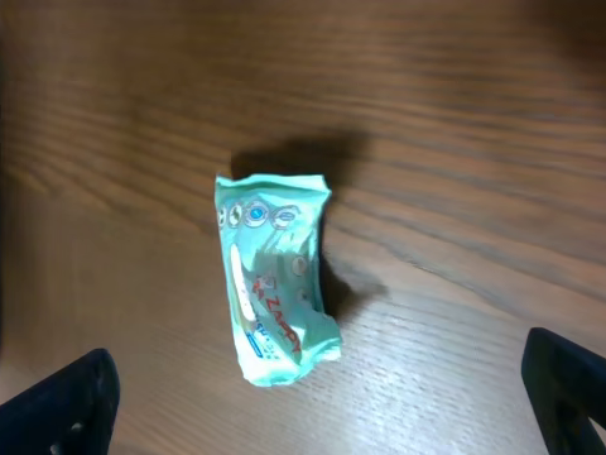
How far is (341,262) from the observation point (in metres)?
0.225

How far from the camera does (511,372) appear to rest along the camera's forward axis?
0.630 ft

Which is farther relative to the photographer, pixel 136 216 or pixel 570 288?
pixel 136 216

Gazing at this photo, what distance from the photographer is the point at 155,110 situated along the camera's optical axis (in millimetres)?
272

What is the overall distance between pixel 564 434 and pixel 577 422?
0.013 meters

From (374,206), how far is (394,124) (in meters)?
0.042

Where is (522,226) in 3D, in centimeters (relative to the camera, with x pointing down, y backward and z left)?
(0.0, -18.2, -9.9)

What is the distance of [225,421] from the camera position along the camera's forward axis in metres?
0.280

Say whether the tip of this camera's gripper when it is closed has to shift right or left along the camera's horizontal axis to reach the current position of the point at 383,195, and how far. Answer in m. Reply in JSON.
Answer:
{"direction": "right", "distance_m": 0.040}

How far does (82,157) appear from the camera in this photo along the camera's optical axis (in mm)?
311

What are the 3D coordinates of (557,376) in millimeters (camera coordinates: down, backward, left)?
(30, -81, -51)

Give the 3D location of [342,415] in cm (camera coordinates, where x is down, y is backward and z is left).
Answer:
(10.9, -23.8, -2.3)

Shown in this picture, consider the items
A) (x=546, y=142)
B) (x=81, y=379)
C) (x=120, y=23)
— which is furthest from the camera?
(x=120, y=23)

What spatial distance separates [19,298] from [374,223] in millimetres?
345

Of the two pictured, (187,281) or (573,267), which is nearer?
(573,267)

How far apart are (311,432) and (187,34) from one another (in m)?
0.256

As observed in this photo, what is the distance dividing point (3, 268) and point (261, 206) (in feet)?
1.057

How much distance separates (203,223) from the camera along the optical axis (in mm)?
265

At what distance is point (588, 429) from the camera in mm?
70

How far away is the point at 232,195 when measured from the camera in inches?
8.58

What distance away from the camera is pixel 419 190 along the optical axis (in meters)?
0.201

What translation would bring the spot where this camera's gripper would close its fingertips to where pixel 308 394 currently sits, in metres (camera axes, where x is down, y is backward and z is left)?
(0.066, -0.151, -0.003)

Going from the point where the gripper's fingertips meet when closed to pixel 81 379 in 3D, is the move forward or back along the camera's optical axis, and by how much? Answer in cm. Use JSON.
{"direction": "back", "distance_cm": 1.9}

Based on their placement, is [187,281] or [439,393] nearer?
[439,393]

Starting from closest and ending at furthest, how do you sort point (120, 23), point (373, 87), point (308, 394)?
1. point (373, 87)
2. point (308, 394)
3. point (120, 23)

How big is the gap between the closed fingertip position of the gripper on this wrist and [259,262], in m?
0.111

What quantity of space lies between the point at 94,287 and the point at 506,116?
310mm
